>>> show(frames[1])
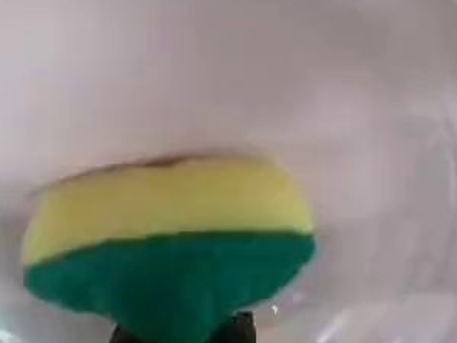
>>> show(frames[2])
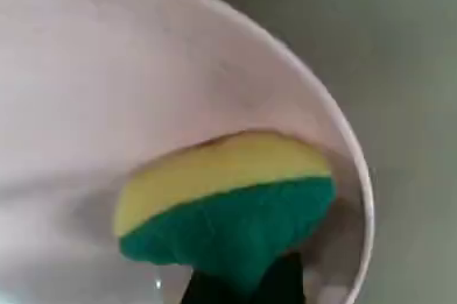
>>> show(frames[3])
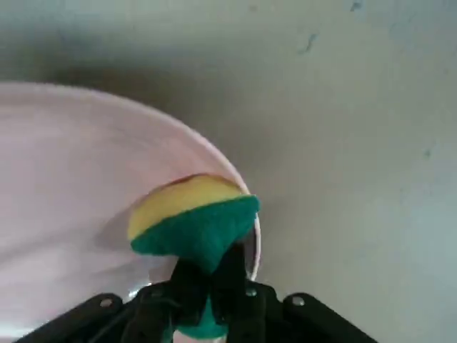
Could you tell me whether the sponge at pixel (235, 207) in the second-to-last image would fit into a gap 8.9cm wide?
Yep
